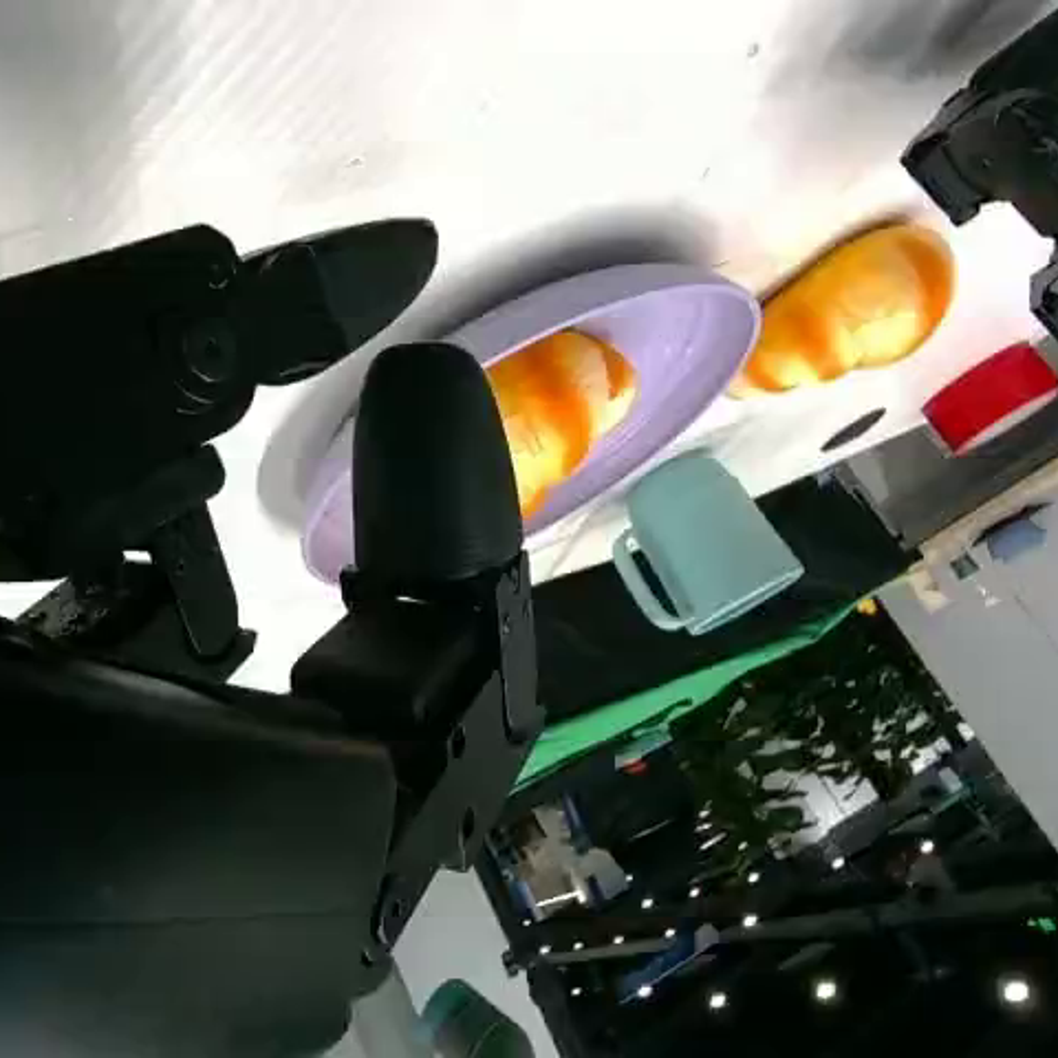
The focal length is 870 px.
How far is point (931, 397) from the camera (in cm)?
73.4
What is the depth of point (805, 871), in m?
4.03
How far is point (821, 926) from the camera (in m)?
3.92
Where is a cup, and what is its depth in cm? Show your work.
Position in the image: (717, 560)
Edge pixels: (632, 594), (754, 503)
Apparent size = √((754 − 632)² + (594 − 503)²) = 152 px
Physical size ≈ 9.4 cm
Depth = focal length × physical size / apparent size = 870 × 9.4 / 152 = 53.8 cm
